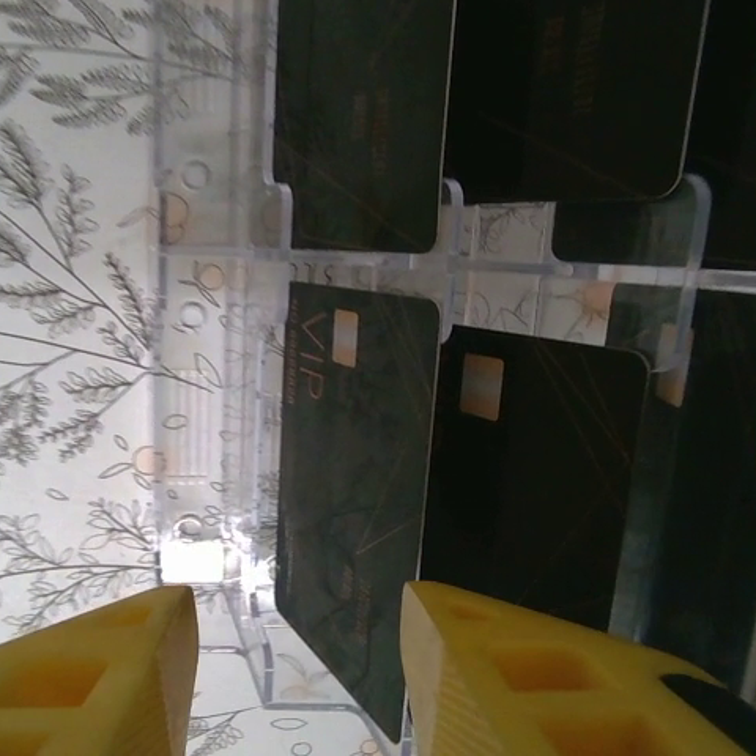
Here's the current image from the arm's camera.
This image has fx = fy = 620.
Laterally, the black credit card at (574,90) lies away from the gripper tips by 1.6 in right.
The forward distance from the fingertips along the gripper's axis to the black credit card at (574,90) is 1.2 in.
